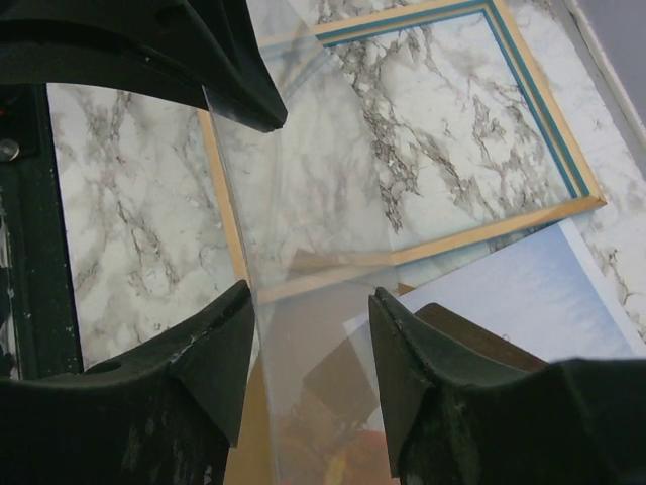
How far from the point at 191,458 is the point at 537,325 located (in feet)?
1.49

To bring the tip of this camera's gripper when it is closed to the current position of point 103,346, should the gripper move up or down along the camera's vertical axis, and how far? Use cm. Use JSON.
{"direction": "down", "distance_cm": 9.1}

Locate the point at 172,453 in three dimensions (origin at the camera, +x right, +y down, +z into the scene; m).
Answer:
(-0.028, 0.037, 0.070)

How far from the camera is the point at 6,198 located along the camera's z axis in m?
0.47

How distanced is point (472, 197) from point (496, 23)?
0.857 feet

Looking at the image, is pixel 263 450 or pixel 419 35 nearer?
pixel 263 450

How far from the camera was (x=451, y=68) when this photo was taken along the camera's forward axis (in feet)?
1.74

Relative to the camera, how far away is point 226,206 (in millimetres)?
453

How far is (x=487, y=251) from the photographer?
46.7 centimetres

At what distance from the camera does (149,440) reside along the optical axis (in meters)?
0.06

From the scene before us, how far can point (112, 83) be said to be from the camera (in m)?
0.12

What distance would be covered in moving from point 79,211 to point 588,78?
2.240ft

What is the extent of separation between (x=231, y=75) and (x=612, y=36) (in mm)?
623

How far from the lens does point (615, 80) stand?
0.53 m

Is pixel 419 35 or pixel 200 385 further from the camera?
pixel 419 35

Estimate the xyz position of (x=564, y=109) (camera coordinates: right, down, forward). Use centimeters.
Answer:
(31.6, -18.0, 51.8)

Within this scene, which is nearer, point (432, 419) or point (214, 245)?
point (432, 419)

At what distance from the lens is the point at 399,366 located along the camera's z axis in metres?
0.09

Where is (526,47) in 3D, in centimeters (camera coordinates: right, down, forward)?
(26.6, -26.2, 52.0)

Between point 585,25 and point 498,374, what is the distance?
68.1 centimetres

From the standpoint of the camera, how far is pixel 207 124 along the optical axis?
49.0cm

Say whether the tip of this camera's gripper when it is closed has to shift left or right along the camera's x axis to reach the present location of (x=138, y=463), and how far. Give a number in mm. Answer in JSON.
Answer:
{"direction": "left", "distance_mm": 24}

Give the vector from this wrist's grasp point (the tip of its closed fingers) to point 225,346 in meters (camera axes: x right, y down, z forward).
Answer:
(-0.021, 0.007, -0.045)

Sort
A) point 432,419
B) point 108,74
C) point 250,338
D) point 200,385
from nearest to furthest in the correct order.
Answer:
1. point 432,419
2. point 200,385
3. point 108,74
4. point 250,338

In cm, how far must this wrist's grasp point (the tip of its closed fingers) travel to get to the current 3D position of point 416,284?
32.4

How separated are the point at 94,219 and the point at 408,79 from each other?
17.07 inches

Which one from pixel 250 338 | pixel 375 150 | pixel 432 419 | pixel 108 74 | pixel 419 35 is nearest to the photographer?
pixel 432 419
